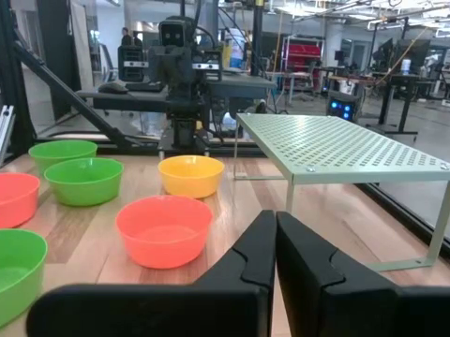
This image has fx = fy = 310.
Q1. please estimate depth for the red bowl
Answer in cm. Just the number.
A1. 43.3

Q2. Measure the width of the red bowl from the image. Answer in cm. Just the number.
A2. 11.0

